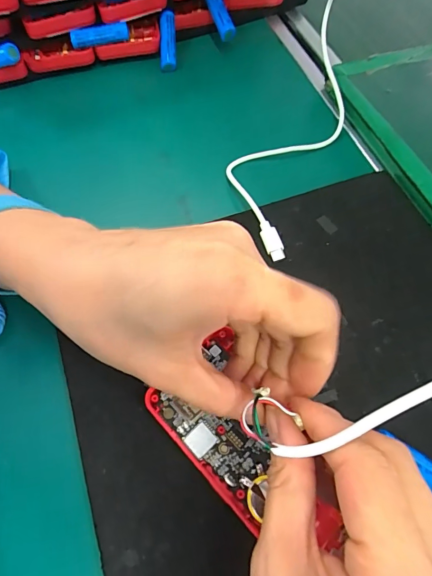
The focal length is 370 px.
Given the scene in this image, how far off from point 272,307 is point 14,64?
326mm

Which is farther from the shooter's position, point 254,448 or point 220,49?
point 220,49

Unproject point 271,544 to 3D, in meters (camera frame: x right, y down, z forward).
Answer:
(0.018, 0.085, 0.128)

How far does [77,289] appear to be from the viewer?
0.435ft

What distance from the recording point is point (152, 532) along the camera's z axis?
0.18 metres

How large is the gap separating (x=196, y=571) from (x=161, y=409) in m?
0.07

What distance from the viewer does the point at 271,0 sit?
1.206 feet

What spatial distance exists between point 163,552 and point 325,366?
0.12m

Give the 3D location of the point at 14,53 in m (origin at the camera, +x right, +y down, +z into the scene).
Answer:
(-0.164, -0.191, 0.286)

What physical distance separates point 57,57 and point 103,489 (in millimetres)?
351

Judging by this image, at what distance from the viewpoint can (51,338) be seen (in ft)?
0.79

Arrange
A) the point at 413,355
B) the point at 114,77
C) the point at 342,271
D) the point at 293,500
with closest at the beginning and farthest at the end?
the point at 293,500, the point at 413,355, the point at 342,271, the point at 114,77

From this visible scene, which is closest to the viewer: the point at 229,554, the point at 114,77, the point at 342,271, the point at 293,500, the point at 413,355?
the point at 293,500

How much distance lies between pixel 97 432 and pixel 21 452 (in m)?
0.06

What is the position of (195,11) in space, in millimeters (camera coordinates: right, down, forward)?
(-20, -265, 347)

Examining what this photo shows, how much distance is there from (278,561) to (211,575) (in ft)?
0.22

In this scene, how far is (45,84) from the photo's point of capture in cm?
33.8

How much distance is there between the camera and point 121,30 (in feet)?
1.02

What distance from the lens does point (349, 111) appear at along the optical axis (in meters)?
0.31

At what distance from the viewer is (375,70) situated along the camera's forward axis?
31.4cm

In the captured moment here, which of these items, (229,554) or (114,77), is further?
(114,77)

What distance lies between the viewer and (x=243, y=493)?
6.98 inches

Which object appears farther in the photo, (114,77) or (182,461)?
(114,77)
